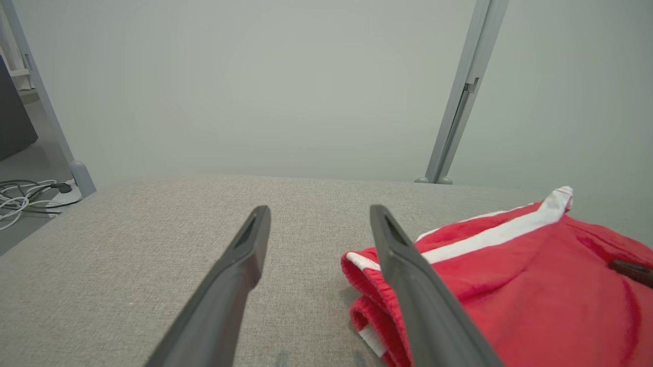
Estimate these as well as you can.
Please give distance of the spot at column 394, row 82 from the spot at column 108, row 152. Measure in m. Return JSON.
Answer:
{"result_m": 0.751}
camera distance: the spot at column 574, row 56 less than the spot at column 89, row 172? Return JSON.
Answer:
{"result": true}
Which sits in front relative to the camera, the spot at column 64, row 306 or the spot at column 108, row 152? Return JSON.
Answer:
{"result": "spot at column 64, row 306"}
Based on this photo, what's the distance between the spot at column 574, row 56 and the spot at column 64, row 306 in m? Return JSON.
Answer:
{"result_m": 0.963}
